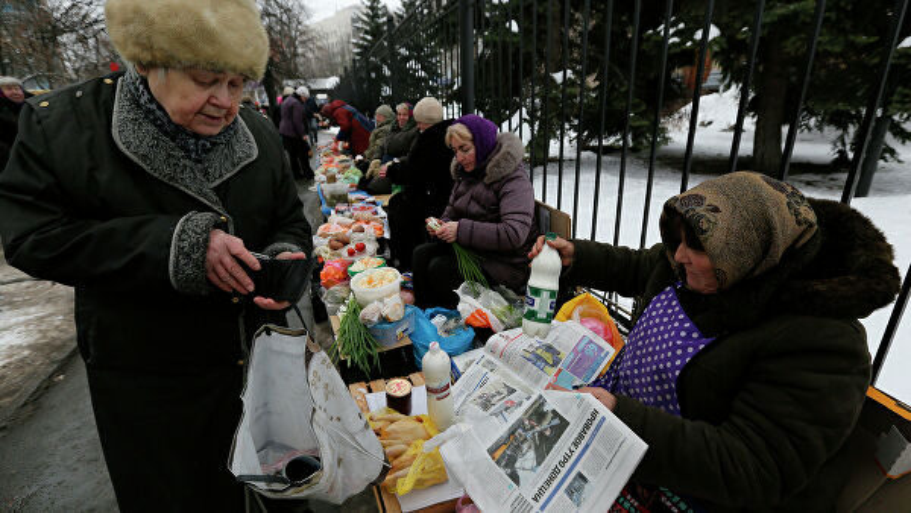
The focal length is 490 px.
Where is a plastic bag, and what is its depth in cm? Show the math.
Pixel: (591, 317)
Edges: (568, 301), (623, 342)
Size in pixels = √((623 − 568)² + (342 − 301)²) = 69 px
Actual size ≈ 17.9 cm
Distance from the camera = focal length × actual size / size in pixels = 490 × 17.9 / 69 = 127.1 cm
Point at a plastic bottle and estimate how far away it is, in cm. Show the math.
Pixel: (542, 290)
Edges: (535, 336), (551, 232)
Size in pixels = √((551 − 535)² + (336 − 232)²) = 105 px
Actual size ≈ 26.7 cm
Distance from the camera = focal length × actual size / size in pixels = 490 × 26.7 / 105 = 124.6 cm
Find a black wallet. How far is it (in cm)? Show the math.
Pixel: (281, 276)
Edges: (248, 275), (310, 276)
Size in pixels = √((310 − 248)² + (276 − 275)²) = 62 px
Actual size ≈ 12.3 cm
Distance from the camera = focal length × actual size / size in pixels = 490 × 12.3 / 62 = 97.2 cm
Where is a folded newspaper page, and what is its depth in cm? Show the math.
Pixel: (553, 355)
Edges: (486, 349), (612, 357)
Size in pixels = √((612 − 486)² + (357 − 349)²) = 126 px
Actual size ≈ 29.8 cm
Distance from the camera = focal length × actual size / size in pixels = 490 × 29.8 / 126 = 115.9 cm
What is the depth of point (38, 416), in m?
1.806
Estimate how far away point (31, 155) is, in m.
0.842
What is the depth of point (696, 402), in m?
0.883
